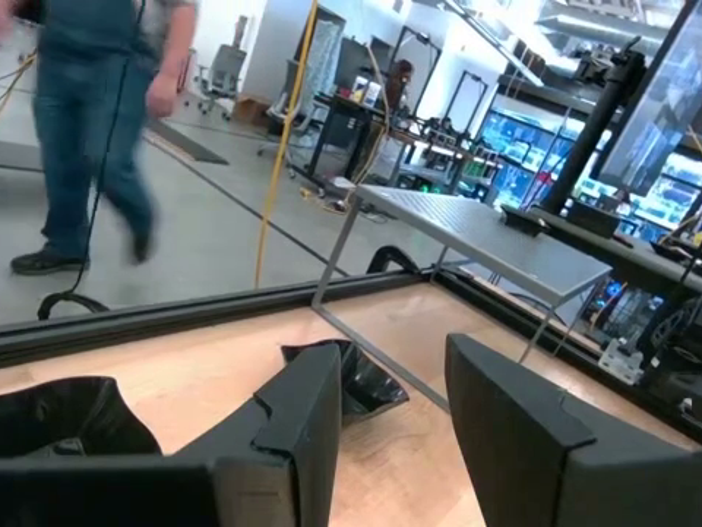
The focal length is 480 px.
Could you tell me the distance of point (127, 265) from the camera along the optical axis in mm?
2088

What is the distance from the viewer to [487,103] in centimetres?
428.1

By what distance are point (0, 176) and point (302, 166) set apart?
8.257ft

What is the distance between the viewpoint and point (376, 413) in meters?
0.369

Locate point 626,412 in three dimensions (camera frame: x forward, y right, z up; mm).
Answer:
(609, 356, -192)

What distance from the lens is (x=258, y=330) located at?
46.2cm

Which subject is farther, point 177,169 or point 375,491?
point 177,169

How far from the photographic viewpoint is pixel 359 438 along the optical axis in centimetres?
37.1

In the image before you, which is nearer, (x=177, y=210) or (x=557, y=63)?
(x=177, y=210)

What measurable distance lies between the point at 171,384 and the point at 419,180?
416.1cm

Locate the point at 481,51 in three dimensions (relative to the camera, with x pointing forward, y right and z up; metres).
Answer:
(4.355, 1.199, 1.938)

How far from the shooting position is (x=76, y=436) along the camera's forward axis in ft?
0.888

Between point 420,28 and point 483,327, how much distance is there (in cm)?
437.0

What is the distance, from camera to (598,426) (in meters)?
0.064

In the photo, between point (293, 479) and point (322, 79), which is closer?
point (293, 479)

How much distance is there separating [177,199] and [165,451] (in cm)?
293.2

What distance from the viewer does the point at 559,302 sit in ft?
1.299

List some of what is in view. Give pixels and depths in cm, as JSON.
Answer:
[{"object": "plate", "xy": [40, 417], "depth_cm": 25.7}]
